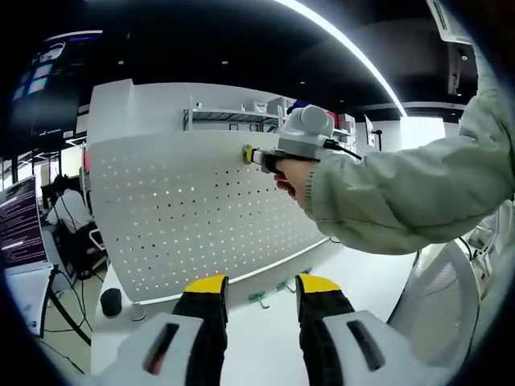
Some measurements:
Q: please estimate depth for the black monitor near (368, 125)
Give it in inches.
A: Roughly 67.8 in
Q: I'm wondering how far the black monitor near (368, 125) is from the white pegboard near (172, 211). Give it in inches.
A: Roughly 91.2 in
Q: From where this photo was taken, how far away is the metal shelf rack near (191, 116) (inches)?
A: Roughly 75.0 in
